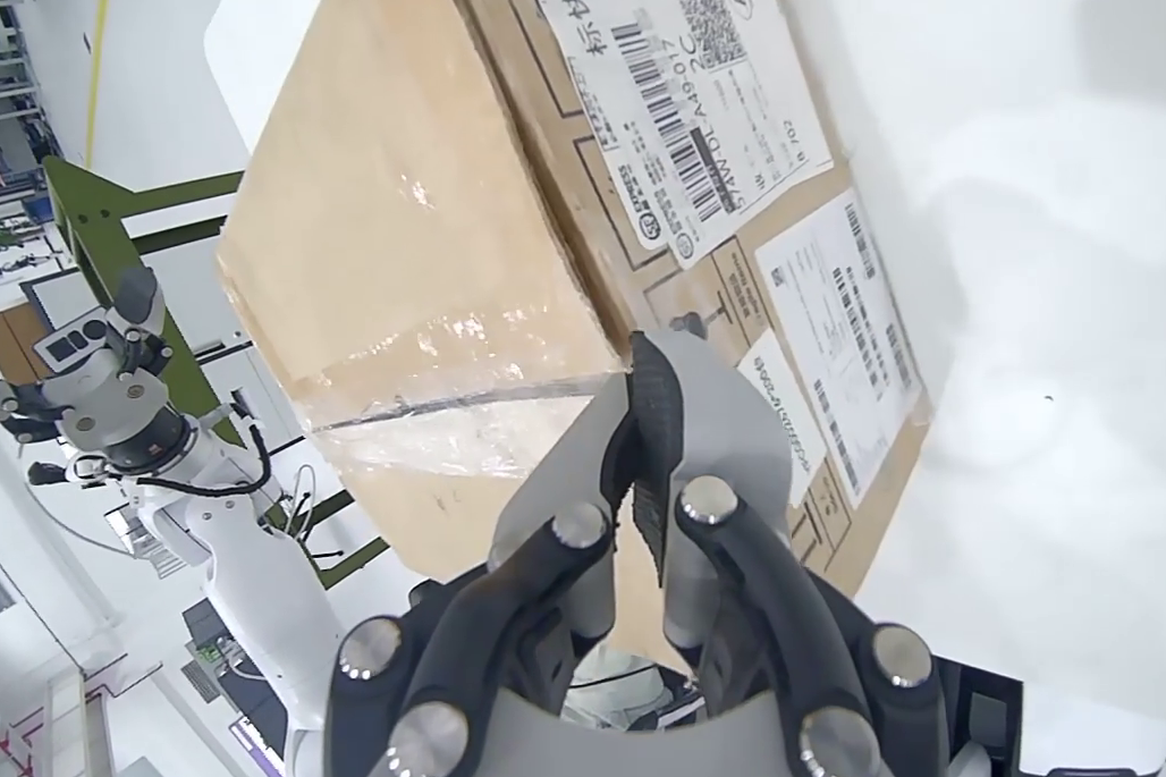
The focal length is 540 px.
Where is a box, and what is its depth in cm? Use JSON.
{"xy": [520, 151], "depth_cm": 11.8}
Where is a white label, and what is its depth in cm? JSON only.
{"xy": [822, 271], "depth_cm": 20.2}
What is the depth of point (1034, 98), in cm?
18.2
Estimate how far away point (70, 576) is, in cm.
420.2
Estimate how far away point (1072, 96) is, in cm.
17.5
